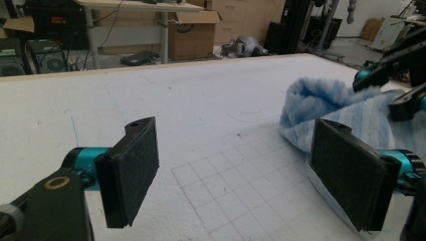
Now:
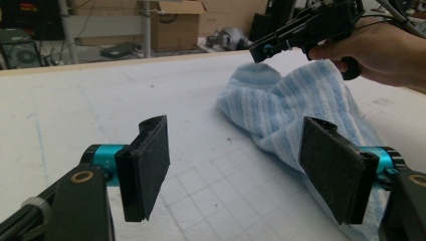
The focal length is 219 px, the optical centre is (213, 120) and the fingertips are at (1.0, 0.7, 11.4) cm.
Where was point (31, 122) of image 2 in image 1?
[67, 115]
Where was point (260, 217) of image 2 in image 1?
[264, 201]
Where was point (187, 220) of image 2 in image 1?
[198, 199]
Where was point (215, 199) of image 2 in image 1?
[224, 184]
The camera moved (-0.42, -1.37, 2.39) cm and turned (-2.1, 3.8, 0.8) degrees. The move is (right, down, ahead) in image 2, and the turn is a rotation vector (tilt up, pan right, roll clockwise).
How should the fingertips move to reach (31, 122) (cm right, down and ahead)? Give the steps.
In image 1: (67, 115)
Lens distortion: small
Corrected for the turn = (67, 115) rotated by (2.1, -3.8, -0.8) degrees = (45, 109)
Disparity in x = 45 − 31 = 14 px
Pixels from centre = 45 − 213 = -168 px
Depth = (focal length × move right − pixels from centre × move ahead) ÷ disparity = (219 × (-0.42) − (-168) × 2.39) ÷ 14 = (-91.98 − (-401.52)) ÷ 14 = 309.54 ÷ 14 = 22.1 cm
Right of the camera ≈ -18.6 cm
Down from the camera ≈ 0.2 cm
Offset = (right, down, depth) − fingertips = (-18.6, 0.2, 22.1) − (1.0, 0.7, 11.4) = (-19.6, -0.5, 10.7) cm
Is that point where the fingertips would close? no
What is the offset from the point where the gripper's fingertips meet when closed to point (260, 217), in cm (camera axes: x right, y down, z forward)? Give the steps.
In image 1: (264, 201)
Lens distortion: small
Corrected for the turn = (264, 201) rotated by (2.1, -3.8, -0.8) degrees = (249, 190)
Disparity in y = 190 − 217 = -27 px
Pixels from centre = 190 − 120 = 70 px
Depth = (focal length × move down − pixels from centre × move ahead) ÷ disparity = (219 × (-1.37) − 70 × 2.39) ÷ (-27) = (-300.03 − 167.3) ÷ (-27) = -467.33 ÷ (-27) = 17.3 cm
Right of the camera = (x − centre x) × depth ÷ focal length = (260 − 213) × 17.3 ÷ 219 = 3.7 cm
Down from the camera = (y − centre y) × depth ÷ focal length = (217 − 120) × 17.3 ÷ 219 = 7.7 cm
Offset = (right, down, depth) − fingertips = (3.7, 7.7, 17.3) − (1.0, 0.7, 11.4) = (2.7, 7.0, 5.9) cm
Is that point where the fingertips would close? no
